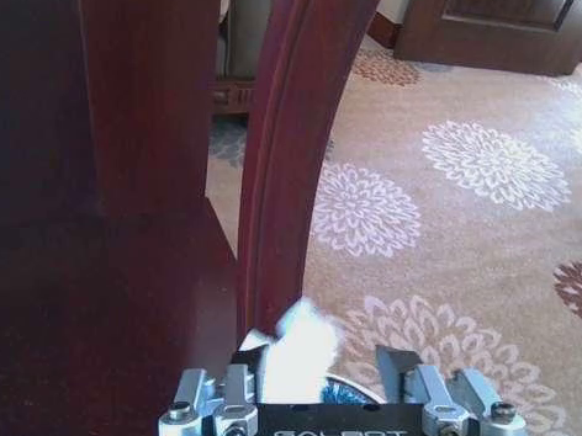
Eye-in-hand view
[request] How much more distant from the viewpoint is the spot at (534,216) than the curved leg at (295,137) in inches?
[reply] 30.8
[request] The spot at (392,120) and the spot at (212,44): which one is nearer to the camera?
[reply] spot at (212,44)
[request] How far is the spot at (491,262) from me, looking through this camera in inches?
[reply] 40.2
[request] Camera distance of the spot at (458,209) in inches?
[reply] 45.5
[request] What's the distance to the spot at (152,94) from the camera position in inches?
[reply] 28.4
